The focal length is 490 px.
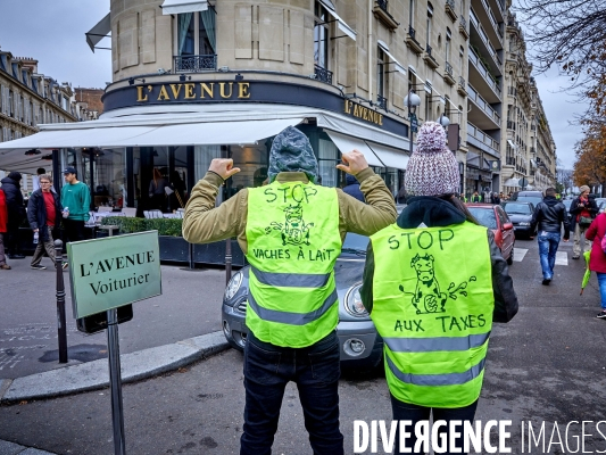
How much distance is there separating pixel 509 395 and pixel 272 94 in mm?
11160

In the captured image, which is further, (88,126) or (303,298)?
(88,126)

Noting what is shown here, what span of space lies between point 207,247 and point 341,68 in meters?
9.09

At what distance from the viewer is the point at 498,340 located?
19.1ft

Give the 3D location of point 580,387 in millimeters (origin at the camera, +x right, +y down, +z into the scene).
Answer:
(2507, 1444, 4396)

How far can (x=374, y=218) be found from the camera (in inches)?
98.7

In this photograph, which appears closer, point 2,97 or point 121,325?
point 121,325

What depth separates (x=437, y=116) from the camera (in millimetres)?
28030

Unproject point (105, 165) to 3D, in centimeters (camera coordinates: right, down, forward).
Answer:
(-650, -204, 1615)

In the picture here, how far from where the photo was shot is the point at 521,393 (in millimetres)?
4269

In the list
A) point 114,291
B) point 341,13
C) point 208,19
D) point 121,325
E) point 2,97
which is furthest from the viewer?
point 2,97

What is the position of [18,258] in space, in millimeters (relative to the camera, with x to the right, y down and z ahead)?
(-6571, 723, 11382)

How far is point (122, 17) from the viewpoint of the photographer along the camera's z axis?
14698 mm

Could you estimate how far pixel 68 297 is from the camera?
7.71 meters

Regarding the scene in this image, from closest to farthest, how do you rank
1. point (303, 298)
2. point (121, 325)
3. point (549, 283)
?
point (303, 298)
point (121, 325)
point (549, 283)

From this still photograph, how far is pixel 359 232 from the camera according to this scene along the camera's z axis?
257 centimetres

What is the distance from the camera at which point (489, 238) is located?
2.16 meters

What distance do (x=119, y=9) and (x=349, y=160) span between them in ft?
48.6

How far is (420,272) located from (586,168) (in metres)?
73.7

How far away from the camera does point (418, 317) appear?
6.90 feet

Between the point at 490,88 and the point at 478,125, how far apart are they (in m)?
4.81

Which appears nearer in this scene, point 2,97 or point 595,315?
point 595,315

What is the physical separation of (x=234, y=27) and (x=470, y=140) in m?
26.5
